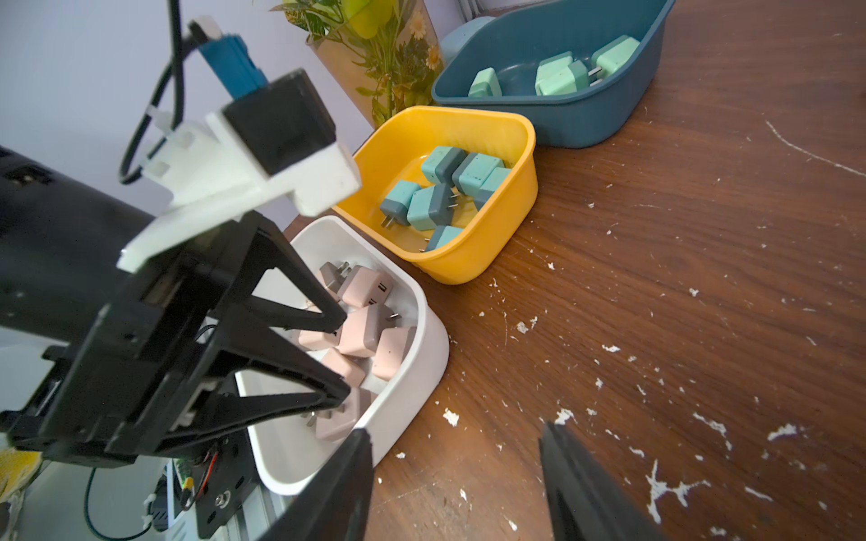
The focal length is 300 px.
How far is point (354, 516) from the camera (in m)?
0.081
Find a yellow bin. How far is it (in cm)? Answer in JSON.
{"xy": [488, 132], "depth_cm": 31.6}
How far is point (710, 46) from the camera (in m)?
0.326
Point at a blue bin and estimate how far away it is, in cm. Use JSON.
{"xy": [575, 119], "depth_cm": 28.0}
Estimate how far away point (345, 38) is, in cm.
38.6
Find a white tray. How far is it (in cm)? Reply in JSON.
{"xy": [290, 453], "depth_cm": 23.6}
